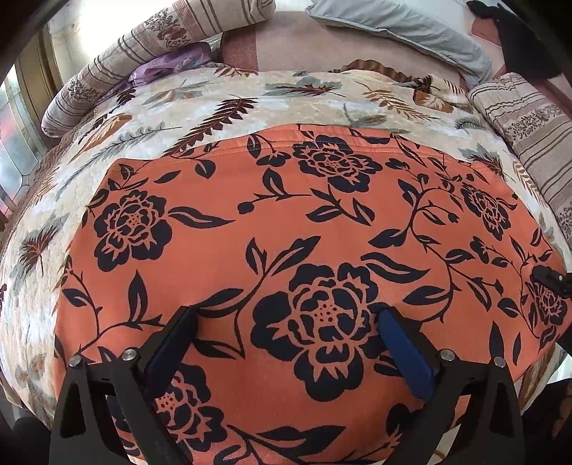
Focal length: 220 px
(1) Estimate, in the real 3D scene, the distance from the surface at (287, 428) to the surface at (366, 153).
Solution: 22.3cm
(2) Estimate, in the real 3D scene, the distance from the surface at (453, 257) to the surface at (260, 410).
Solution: 15.4cm
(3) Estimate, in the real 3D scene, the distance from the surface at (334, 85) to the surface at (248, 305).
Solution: 44.7cm
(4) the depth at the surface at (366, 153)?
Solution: 19.1cm
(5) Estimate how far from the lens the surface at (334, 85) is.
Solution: 35.2cm
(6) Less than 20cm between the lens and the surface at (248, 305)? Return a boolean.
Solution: true
